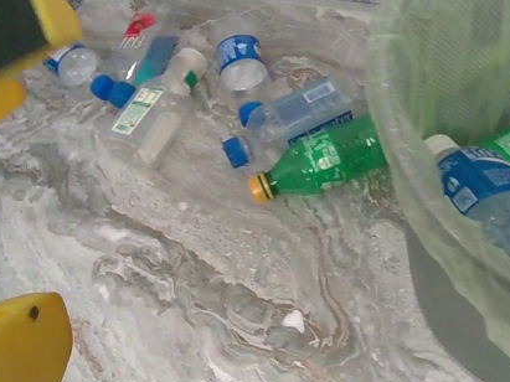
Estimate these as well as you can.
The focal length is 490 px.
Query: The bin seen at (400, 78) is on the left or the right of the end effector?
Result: Right
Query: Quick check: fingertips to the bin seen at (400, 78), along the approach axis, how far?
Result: 15.5 cm
